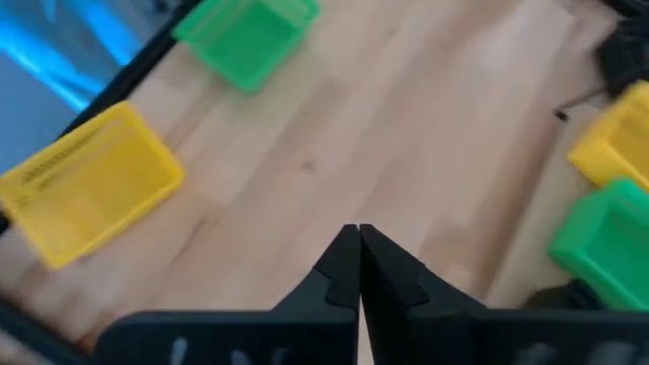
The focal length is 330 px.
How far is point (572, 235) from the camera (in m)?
0.39
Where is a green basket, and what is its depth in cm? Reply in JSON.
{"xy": [241, 34], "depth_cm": 46.3}
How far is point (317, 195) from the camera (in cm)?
43.3
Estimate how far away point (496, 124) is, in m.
0.49
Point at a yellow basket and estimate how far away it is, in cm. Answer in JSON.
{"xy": [91, 183], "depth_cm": 39.1}
